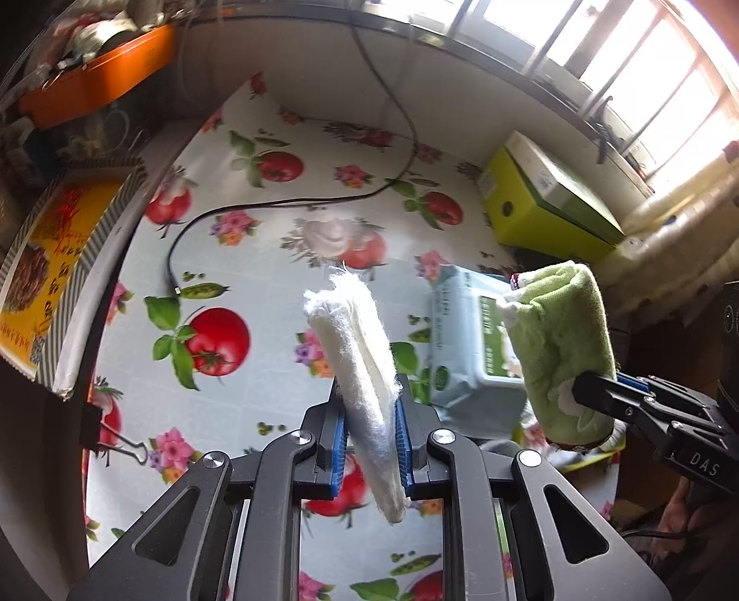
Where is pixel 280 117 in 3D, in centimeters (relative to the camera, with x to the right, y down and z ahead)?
(-14.3, -31.6, 37.2)

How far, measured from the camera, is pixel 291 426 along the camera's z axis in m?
0.23

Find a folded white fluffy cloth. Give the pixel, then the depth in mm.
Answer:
(357, 365), 92 mm

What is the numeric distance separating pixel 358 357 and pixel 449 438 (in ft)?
0.13

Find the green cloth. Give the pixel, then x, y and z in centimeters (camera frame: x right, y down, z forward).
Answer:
(563,341), at (10.2, 1.6, 12.2)

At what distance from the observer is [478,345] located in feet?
0.78

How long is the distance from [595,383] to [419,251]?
0.27 metres

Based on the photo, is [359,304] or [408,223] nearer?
[359,304]

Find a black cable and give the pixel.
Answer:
(286,203)

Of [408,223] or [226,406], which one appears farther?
[408,223]

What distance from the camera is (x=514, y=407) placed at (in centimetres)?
24.3

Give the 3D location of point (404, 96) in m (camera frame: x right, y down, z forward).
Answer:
(0.060, -0.343, 0.358)

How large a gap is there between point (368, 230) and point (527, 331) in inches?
9.80

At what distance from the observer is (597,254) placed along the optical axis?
408mm

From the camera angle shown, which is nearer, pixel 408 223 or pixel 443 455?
pixel 443 455

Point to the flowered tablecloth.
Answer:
[258,259]

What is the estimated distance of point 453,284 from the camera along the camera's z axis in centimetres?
27.5

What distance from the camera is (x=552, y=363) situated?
13.0cm

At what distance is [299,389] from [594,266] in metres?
0.61

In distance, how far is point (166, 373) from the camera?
214mm

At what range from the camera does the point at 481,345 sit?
9.35 inches

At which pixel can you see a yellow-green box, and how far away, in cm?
[545, 208], 32.3 cm
